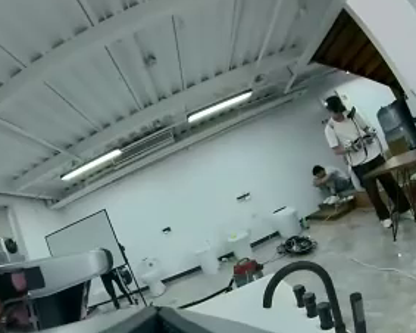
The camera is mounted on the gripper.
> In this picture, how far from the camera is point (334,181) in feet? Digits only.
14.5
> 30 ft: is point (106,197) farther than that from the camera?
No
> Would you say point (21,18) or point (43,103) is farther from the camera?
point (43,103)
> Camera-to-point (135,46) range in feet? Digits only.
7.3
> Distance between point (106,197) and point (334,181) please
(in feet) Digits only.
16.0
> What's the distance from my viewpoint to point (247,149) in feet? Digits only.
16.2
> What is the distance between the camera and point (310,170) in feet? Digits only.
16.3
